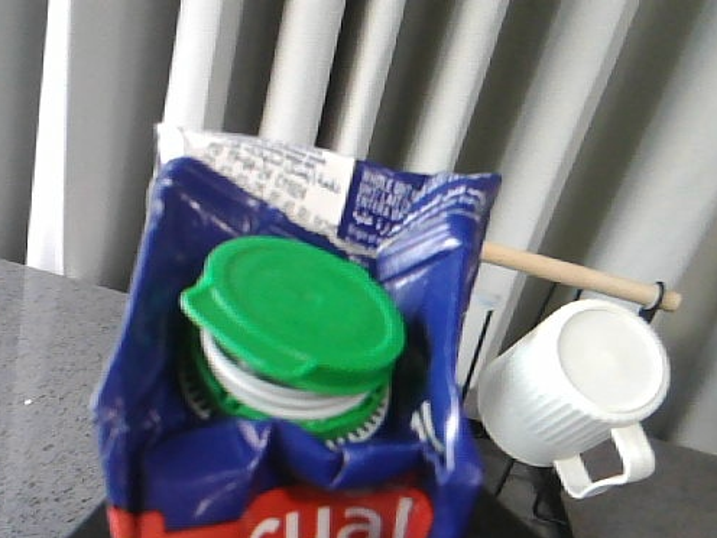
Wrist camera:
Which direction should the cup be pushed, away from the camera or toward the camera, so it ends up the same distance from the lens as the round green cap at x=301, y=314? toward the camera
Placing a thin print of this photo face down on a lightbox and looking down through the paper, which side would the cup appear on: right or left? left
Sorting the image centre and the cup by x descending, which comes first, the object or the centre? the object
